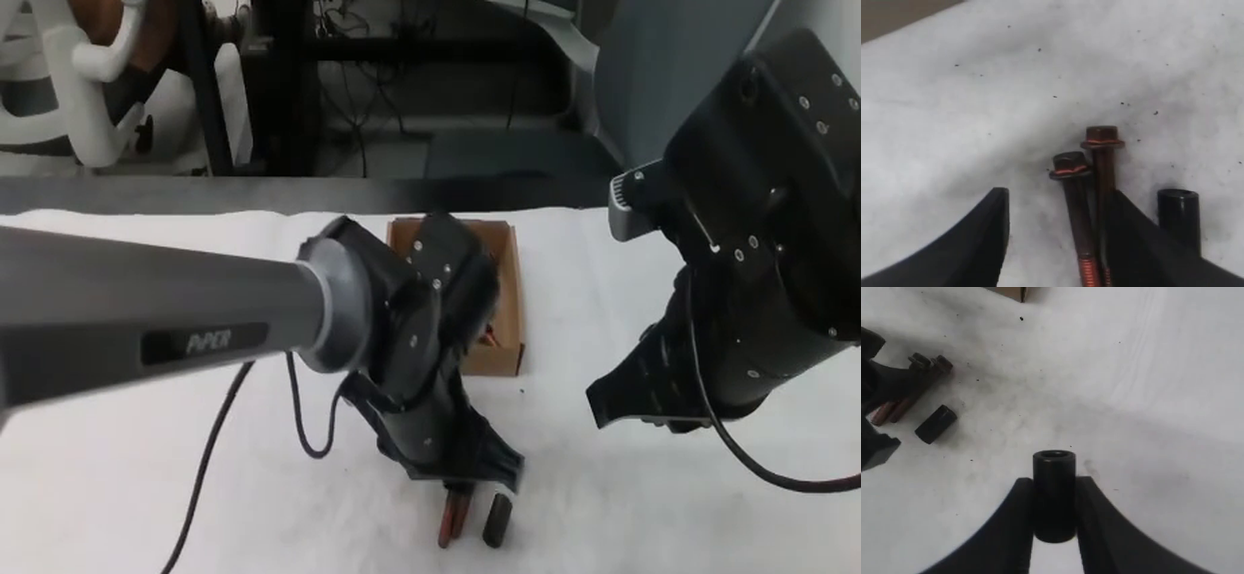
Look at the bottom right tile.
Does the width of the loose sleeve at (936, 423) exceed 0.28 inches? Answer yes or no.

Yes

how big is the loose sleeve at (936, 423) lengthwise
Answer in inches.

1.4 inches

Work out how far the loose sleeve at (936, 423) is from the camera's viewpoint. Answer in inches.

10.1 inches

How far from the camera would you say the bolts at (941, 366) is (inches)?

10.3 inches

